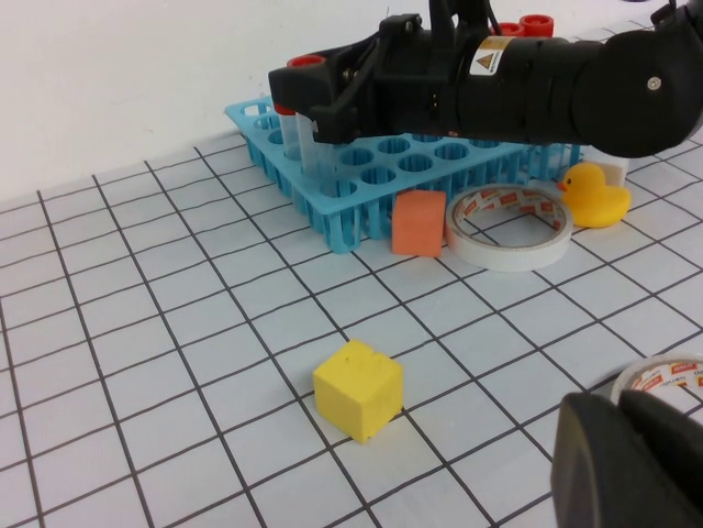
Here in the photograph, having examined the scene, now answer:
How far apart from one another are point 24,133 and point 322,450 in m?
0.395

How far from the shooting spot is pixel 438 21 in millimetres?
362

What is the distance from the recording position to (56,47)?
0.547 meters

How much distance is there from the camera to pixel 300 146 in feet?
1.684

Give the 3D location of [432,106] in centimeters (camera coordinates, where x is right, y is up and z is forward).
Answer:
(4.4, 9.4, 38.2)

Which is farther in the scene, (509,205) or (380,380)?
(509,205)

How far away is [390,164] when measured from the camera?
50.5 cm

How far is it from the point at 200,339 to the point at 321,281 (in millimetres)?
95

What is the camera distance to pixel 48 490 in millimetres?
344

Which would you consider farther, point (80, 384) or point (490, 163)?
point (490, 163)

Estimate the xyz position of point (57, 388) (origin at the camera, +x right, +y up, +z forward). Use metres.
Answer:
(-0.176, -0.071, 0.401)

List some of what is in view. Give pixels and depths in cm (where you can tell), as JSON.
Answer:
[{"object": "tape roll", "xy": [508, 226], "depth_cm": 52.3}, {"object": "orange block", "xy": [417, 223], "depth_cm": 47.9}, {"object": "clear test tube", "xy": [294, 131]}, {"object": "yellow duck", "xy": [593, 197], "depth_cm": 50.4}]

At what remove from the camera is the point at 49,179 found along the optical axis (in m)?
0.597

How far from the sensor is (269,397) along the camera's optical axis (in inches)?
15.31

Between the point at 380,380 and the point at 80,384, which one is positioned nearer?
the point at 380,380

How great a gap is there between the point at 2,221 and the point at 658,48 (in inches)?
19.66

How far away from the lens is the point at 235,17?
2.017 ft

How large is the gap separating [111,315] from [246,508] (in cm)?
18.8
